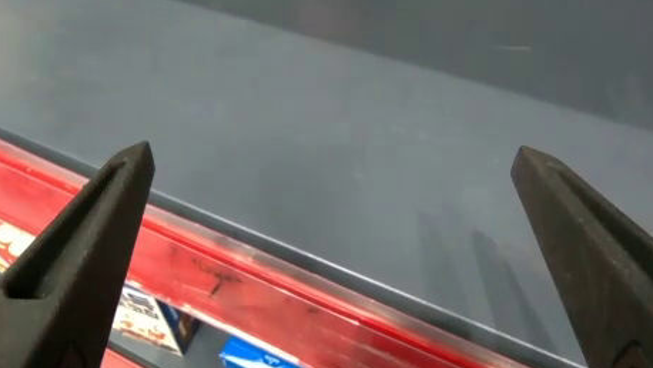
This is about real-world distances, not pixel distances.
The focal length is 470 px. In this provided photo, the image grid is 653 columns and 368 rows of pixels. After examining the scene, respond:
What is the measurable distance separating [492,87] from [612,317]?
22.8 cm

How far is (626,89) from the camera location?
0.984 ft

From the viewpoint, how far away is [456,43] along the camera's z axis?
32.0 centimetres

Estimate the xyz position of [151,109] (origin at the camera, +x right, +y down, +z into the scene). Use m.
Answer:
(-0.103, -0.044, 0.268)

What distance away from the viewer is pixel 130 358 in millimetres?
590

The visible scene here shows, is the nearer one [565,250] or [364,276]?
[565,250]

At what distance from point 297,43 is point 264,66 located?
0.03 m

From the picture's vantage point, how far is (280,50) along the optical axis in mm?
309

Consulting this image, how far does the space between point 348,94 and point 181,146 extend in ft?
0.34

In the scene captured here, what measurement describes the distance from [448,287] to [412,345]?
30 mm

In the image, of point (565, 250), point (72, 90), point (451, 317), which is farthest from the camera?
point (72, 90)

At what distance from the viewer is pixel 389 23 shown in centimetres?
33.2

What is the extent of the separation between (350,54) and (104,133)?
16.1 centimetres

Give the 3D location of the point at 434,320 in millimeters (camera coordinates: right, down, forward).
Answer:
(43, 55, 192)

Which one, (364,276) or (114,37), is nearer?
(364,276)

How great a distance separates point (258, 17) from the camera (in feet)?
1.09

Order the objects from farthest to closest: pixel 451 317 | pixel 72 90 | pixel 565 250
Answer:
pixel 72 90, pixel 451 317, pixel 565 250

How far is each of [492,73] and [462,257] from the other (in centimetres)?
14.2

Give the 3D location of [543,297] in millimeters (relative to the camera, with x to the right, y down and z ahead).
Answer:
(93, 49, 206)

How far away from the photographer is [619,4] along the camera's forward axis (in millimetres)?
360

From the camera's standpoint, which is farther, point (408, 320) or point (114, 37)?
point (114, 37)

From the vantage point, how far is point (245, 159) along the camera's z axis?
248 millimetres

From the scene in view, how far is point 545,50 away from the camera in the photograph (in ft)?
1.05
